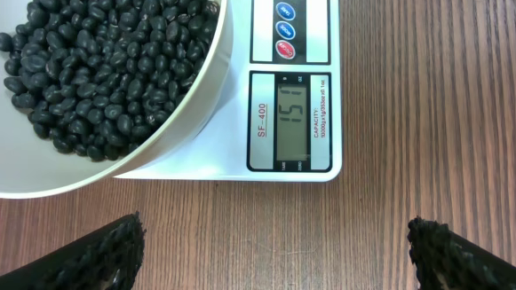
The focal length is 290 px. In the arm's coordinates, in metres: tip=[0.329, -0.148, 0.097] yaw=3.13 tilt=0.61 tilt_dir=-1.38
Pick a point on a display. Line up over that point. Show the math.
Display: at (292, 93)
Spot straight below the gripper: (303, 200)
Error right in the image ≈ -0.006 m
Error up in the image ≈ 0.073 m
Image right, in the arm's axes = (cos(yaw), sin(yaw)) = (cos(3.13), sin(3.13)) = (-1.000, 0.012)
Image up, in the arm's axes = (-sin(yaw), cos(yaw)) = (-0.012, -1.000)
Move = error right * image right + error up * image up = -0.006 * (-1.000, 0.012) + 0.073 * (-0.012, -1.000) = (0.005, -0.073) m
Target = tip + move = (0.329, -0.148) + (0.005, -0.073) = (0.334, -0.221) m
Distance to move = sqrt(0.005^2 + (-0.073)^2) = 0.073 m
Lined up before moving (within 0.02 m)? 0.073 >= 0.02, so no
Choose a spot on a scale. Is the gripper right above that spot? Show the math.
Scale: at (268, 139)
Spot straight below the gripper: (303, 200)
Error right in the image ≈ -0.021 m
Error up in the image ≈ 0.041 m
Image right, in the arm's axes = (cos(yaw), sin(yaw)) = (cos(3.13), sin(3.13)) = (-1.000, 0.012)
Image up, in the arm's axes = (-sin(yaw), cos(yaw)) = (-0.012, -1.000)
Move = error right * image right + error up * image up = -0.021 * (-1.000, 0.012) + 0.041 * (-0.012, -1.000) = (0.021, -0.041) m
Target = tip + move = (0.329, -0.148) + (0.021, -0.041) = (0.350, -0.189) m
Distance to move = sqrt(0.021^2 + (-0.041)^2) = 0.046 m
Lined up (within 0.02 m)? 0.046 >= 0.02, so no
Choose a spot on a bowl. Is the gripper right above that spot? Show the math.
Bowl: at (41, 173)
Spot straight below the gripper: (303, 200)
Error right in the image ≈ -0.127 m
Error up in the image ≈ 0.018 m
Image right, in the arm's axes = (cos(yaw), sin(yaw)) = (cos(3.13), sin(3.13)) = (-1.000, 0.012)
Image up, in the arm's axes = (-sin(yaw), cos(yaw)) = (-0.012, -1.000)
Move = error right * image right + error up * image up = -0.127 * (-1.000, 0.012) + 0.018 * (-0.012, -1.000) = (0.127, -0.020) m
Target = tip + move = (0.329, -0.148) + (0.127, -0.020) = (0.456, -0.168) m
Distance to move = sqrt(0.127^2 + (-0.020)^2) = 0.129 m
Lined up (within 0.02 m)? 0.129 >= 0.02, so no
